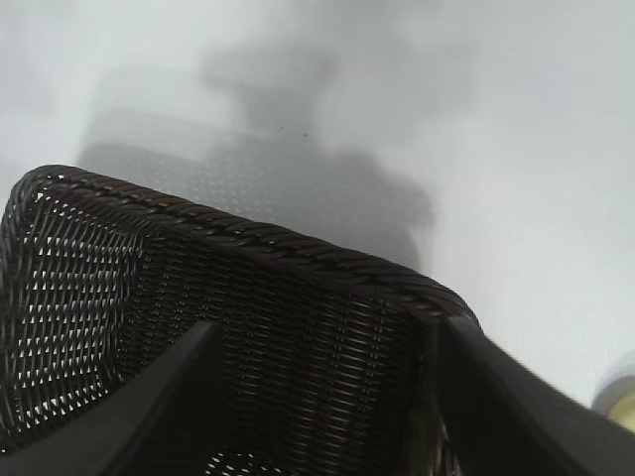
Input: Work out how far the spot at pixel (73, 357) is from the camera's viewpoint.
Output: The camera is 35.1 cm from the spot at pixel (73, 357).
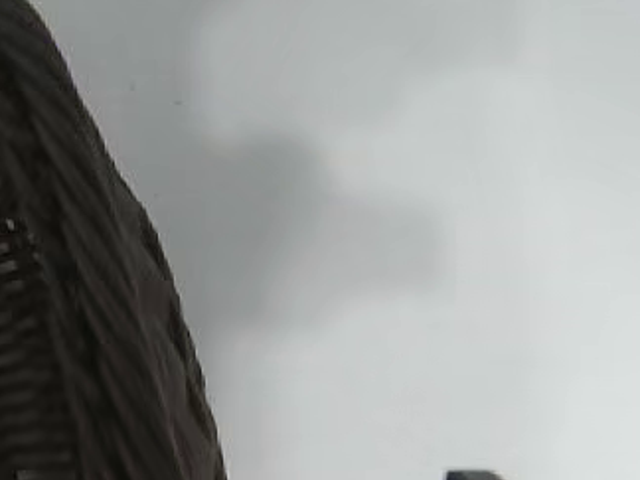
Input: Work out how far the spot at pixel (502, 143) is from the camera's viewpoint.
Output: The camera is 32.1 cm from the spot at pixel (502, 143).
